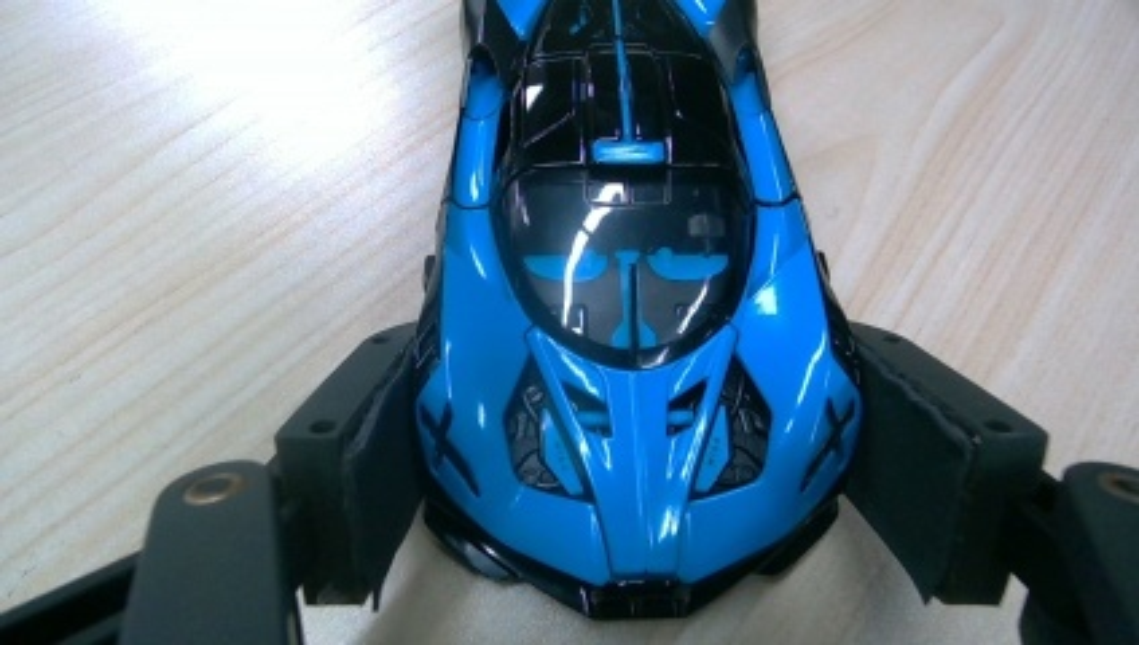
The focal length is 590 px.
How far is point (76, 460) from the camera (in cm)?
10.4
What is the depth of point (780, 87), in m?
0.15
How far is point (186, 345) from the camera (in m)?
0.12
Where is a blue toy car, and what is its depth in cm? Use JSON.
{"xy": [638, 404], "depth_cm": 7.6}
